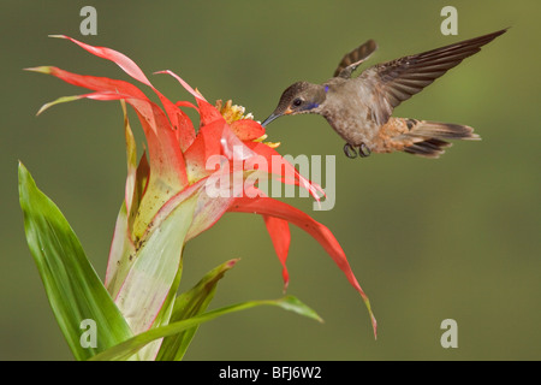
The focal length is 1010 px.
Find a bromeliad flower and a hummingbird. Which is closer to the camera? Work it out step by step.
Bromeliad flower: pixel (171, 214), depth ≈ 44.8 cm
Hummingbird: pixel (379, 101), depth ≈ 61.8 cm
Compare the depths: 44.8 < 61.8
Answer: bromeliad flower
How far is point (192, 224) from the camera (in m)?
0.460
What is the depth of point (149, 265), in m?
0.445
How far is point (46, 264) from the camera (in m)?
0.448
